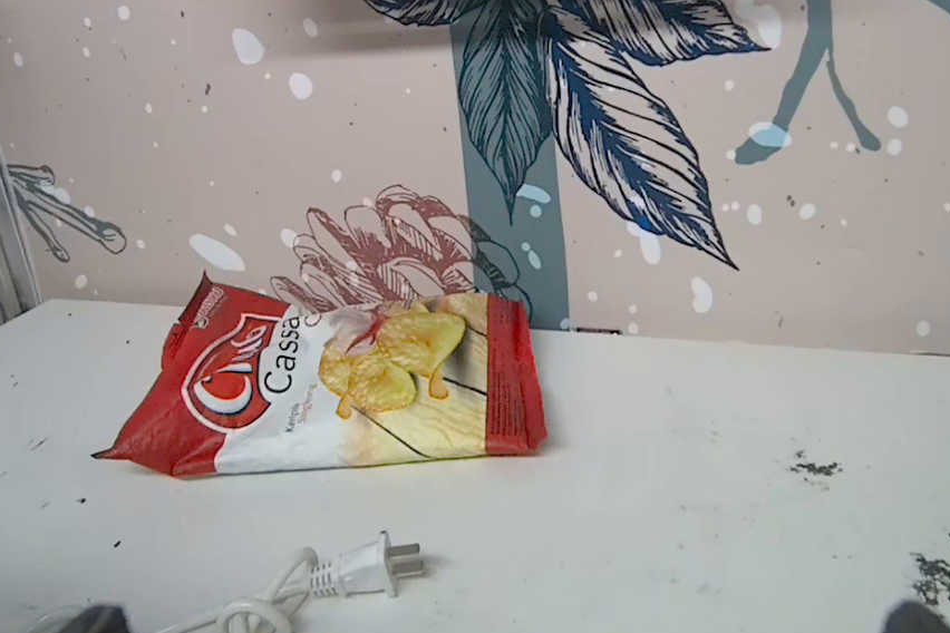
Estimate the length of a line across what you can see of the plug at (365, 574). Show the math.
True size ≈ 5.4 cm
Opposite edges: (322, 595), (419, 550)
Size in the image = √((419 - 322)² + (595 - 550)²) = 107 px
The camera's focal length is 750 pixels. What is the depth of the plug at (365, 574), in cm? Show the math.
Distance from the camera = focal length · true size / size in the image = 750 · 5.4 / 107 = 37.9 cm
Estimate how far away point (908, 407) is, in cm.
49.0
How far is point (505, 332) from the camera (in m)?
0.573
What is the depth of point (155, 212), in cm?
77.6
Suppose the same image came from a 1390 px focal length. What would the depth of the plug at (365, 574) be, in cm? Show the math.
Distance from the camera = focal length · true size / size in the image = 1390 · 5.4 / 107 = 70.1 cm
